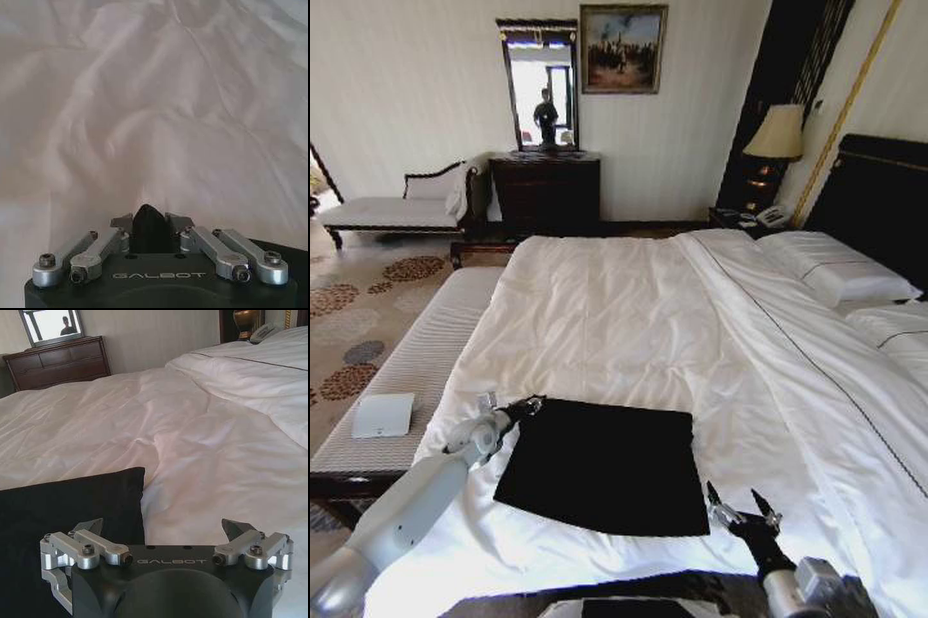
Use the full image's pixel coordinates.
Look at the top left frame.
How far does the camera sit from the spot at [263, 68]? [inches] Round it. around 23 inches
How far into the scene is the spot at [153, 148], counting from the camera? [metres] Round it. around 0.28 metres
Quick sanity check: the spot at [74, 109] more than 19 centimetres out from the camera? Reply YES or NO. YES
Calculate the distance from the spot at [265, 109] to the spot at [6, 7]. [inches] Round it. around 13 inches
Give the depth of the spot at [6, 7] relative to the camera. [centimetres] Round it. around 37 centimetres
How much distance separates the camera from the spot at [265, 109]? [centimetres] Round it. around 45 centimetres
